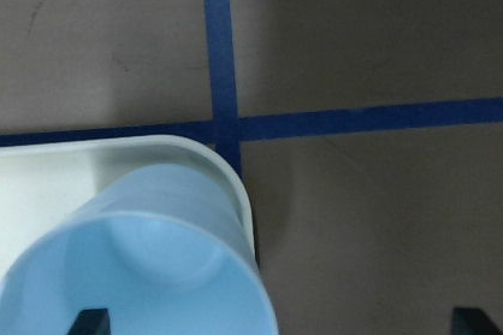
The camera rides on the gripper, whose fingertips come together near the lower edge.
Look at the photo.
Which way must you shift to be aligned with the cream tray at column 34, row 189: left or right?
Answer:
left
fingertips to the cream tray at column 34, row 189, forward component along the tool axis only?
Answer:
0.056 m
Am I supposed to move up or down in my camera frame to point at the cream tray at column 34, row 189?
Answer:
up
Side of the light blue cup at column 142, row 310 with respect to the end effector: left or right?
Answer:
left
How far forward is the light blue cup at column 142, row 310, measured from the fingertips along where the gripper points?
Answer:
0.039 m
